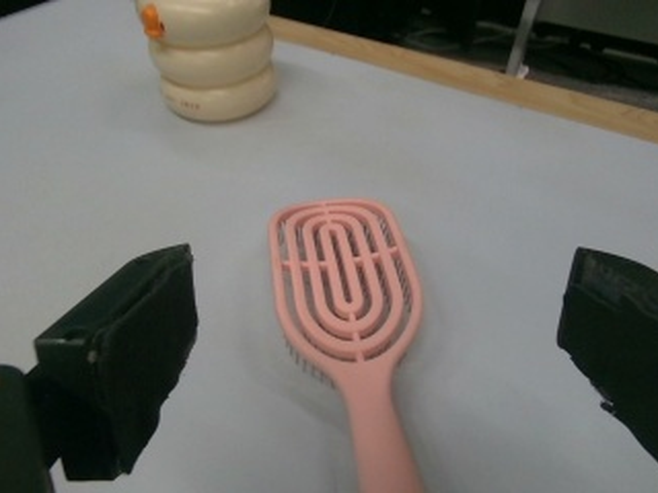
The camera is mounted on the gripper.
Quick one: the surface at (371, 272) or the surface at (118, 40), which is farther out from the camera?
the surface at (118, 40)

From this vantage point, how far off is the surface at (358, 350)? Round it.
0.21 m

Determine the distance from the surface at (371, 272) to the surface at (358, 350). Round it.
0.04 m

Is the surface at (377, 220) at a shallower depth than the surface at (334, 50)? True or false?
true

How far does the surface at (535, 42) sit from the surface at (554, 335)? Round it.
1.94 m

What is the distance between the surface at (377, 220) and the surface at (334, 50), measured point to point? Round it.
0.35 m

